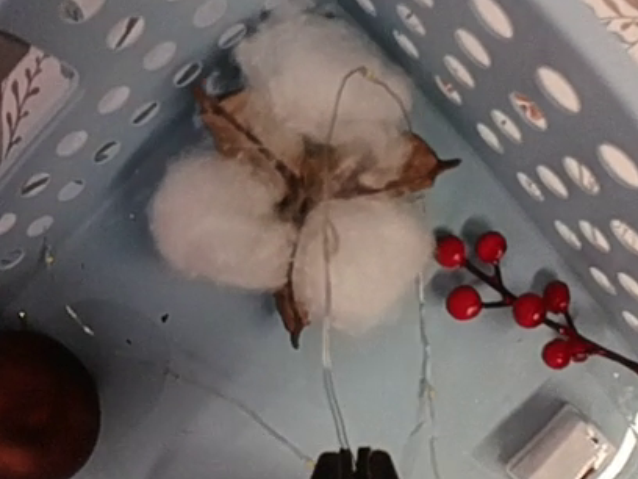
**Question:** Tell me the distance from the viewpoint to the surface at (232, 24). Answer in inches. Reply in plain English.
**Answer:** Looks like 4.7 in.

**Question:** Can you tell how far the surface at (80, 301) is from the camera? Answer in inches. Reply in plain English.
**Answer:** It's 6.0 in away.

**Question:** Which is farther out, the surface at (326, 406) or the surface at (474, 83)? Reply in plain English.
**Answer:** Probably the surface at (326, 406).

